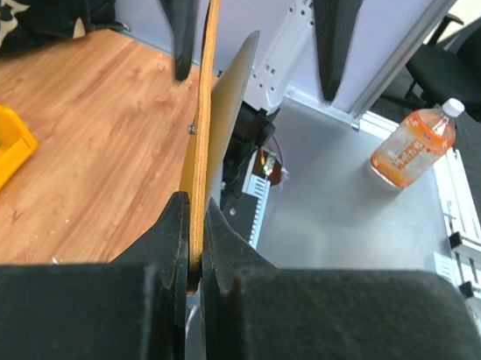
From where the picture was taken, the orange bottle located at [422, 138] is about 70 cm away.
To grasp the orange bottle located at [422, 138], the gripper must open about 10 cm.
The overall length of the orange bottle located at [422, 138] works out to 20 cm.
